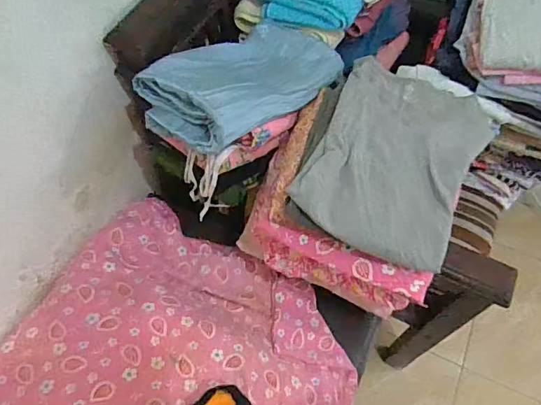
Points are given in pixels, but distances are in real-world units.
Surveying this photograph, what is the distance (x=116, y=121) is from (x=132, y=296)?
28.6 centimetres

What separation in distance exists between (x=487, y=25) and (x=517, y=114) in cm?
16.4

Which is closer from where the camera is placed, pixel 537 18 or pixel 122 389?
pixel 122 389

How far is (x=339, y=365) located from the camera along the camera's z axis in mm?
741

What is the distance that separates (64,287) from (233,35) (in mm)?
504

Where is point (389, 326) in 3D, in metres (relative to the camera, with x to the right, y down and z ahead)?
(0.316, 0.328, 1.230)

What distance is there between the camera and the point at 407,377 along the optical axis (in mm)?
1200

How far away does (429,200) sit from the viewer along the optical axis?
58.3 centimetres

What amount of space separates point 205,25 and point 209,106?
0.879ft

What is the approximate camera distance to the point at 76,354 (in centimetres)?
64.8

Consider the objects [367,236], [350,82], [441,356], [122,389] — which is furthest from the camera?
[441,356]

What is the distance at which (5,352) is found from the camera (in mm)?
664

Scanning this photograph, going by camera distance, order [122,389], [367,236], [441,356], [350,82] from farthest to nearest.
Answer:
[441,356]
[350,82]
[122,389]
[367,236]

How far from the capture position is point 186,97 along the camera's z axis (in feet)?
1.883

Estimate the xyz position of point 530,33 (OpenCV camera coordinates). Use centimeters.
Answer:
(39.0, -25.3, 69.6)

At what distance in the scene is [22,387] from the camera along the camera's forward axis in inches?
24.80

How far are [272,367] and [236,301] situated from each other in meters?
0.158

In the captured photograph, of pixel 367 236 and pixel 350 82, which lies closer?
pixel 367 236

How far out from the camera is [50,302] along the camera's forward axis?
0.699m

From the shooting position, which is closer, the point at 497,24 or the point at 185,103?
the point at 185,103

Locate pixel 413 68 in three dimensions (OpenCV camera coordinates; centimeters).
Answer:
(24.7, -23.2, 80.2)

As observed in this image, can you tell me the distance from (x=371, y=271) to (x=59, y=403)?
0.443 meters

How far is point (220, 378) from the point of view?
651 millimetres
